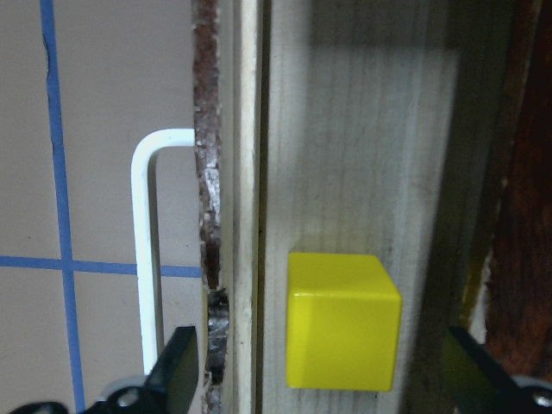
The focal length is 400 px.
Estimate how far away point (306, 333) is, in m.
0.174
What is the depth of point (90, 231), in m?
0.352
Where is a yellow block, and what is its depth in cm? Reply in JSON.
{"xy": [343, 297], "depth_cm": 17.1}
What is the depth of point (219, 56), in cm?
12.9
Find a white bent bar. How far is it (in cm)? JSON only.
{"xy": [166, 138], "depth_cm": 16.5}
